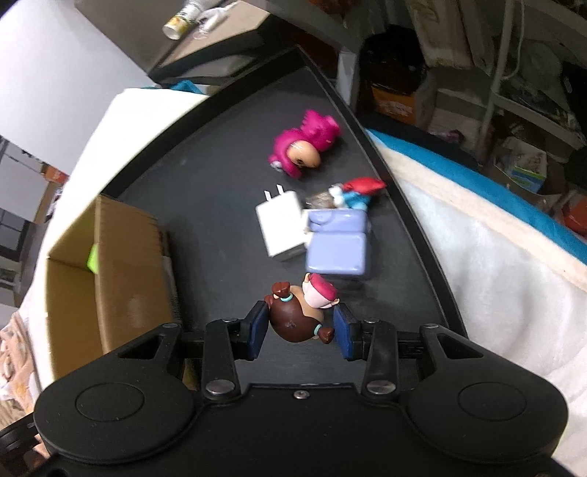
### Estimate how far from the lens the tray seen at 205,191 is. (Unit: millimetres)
about 264 millimetres

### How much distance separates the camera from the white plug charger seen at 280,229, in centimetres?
about 20.3 centimetres

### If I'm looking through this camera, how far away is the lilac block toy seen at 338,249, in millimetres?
about 164 millimetres

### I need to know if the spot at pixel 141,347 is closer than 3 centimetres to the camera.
no

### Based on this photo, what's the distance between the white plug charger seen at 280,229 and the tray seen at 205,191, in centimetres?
about 11.1 centimetres

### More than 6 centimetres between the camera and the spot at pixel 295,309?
yes

